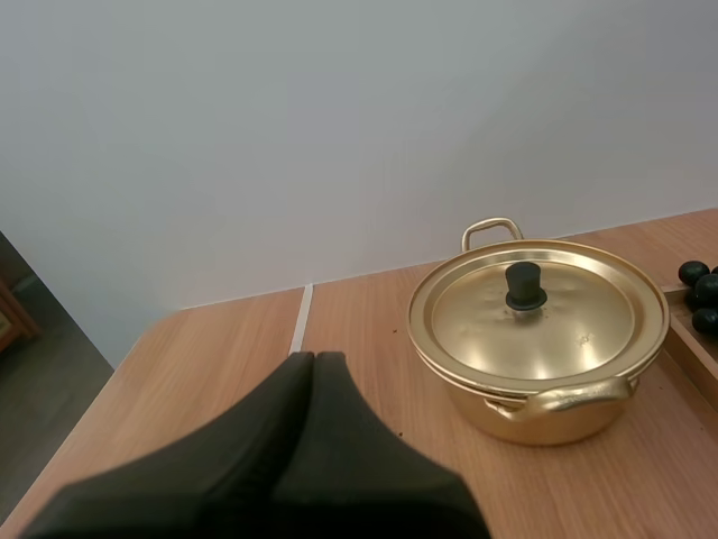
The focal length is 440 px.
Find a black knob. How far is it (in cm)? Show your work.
Pixel: (527, 297)
Opposite edges: (526, 262), (526, 310)
Span in pixels = 310 - 262 = 48 px
Physical span ≈ 3.3 cm
Distance = focal length · physical span / span in pixels = 440 · 3.3 / 48 = 30.2 cm
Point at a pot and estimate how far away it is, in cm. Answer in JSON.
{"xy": [540, 331], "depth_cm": 27.8}
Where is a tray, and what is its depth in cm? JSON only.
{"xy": [693, 350], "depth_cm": 29.9}
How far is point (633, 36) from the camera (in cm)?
39.8
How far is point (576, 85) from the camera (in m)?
0.42
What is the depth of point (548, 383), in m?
0.24
